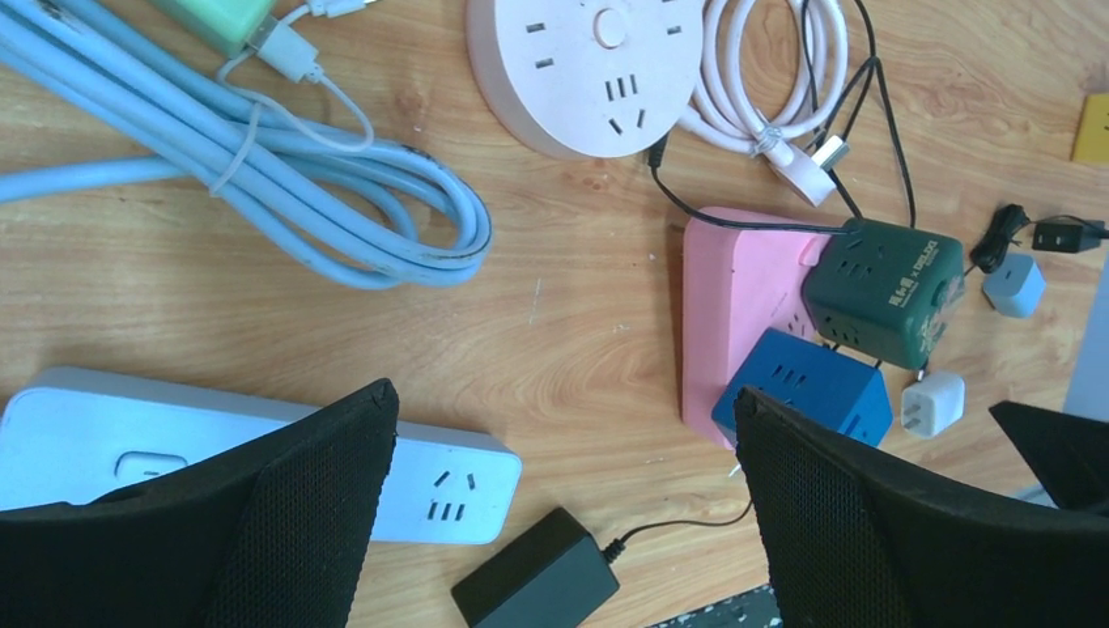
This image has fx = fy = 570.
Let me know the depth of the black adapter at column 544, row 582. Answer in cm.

27.0 cm

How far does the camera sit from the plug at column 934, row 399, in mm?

438 mm

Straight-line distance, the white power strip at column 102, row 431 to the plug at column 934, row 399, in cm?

50.8 cm

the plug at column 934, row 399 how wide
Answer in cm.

5.0 cm

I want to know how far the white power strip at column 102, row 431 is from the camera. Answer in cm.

17.0 cm

